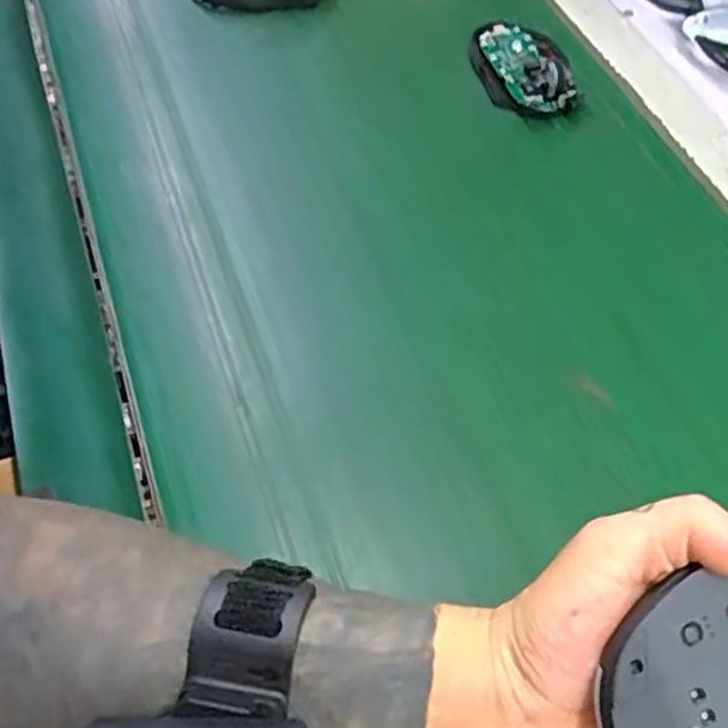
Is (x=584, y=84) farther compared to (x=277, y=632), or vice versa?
(x=584, y=84)

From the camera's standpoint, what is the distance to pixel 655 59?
0.62m

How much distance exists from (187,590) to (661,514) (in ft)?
0.53

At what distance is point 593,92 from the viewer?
1.955 feet

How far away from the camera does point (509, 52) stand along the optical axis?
0.61 meters

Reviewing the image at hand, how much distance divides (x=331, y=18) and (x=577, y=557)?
529 mm

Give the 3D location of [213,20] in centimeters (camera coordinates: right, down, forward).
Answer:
(-12.0, -27.5, 63.8)

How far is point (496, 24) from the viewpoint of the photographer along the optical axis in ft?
2.04

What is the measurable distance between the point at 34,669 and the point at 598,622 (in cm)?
18.6

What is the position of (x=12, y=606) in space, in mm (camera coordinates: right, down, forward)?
(-117, 81, 267)

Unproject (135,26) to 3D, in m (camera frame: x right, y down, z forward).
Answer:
(-0.183, -0.270, 0.640)

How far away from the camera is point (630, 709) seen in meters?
0.24

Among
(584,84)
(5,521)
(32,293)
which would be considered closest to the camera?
(5,521)

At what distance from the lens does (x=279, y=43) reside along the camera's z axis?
0.64m

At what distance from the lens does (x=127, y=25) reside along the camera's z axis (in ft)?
2.11

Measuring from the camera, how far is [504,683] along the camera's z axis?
0.834 ft

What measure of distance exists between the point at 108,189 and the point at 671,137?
398 mm

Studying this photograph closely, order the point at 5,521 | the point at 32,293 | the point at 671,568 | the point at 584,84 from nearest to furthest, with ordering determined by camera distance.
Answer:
the point at 671,568
the point at 5,521
the point at 32,293
the point at 584,84

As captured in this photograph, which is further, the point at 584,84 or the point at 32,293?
the point at 584,84

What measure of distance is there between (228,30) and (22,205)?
9.95 inches

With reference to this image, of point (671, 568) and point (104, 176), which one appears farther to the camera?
point (104, 176)

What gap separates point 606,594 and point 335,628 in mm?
92

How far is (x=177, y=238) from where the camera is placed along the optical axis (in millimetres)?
461
